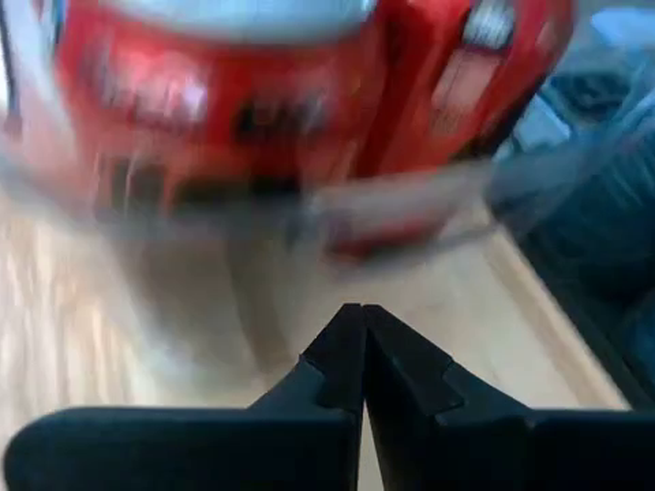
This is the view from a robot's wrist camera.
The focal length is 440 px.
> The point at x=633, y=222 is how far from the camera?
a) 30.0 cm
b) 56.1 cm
b) 56.1 cm
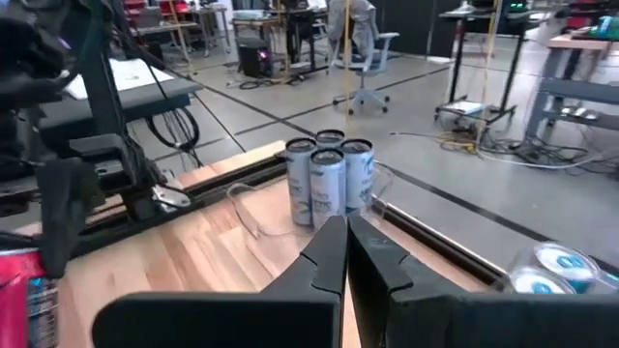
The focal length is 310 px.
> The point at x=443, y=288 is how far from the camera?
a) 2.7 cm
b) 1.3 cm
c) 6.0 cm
c) 6.0 cm
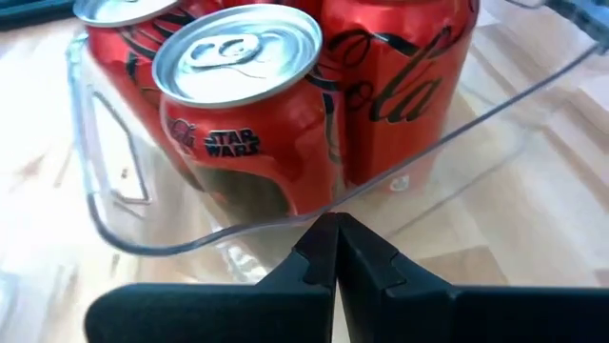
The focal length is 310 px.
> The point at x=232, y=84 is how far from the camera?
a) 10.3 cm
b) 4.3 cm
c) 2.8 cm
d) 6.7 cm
a) 10.3 cm
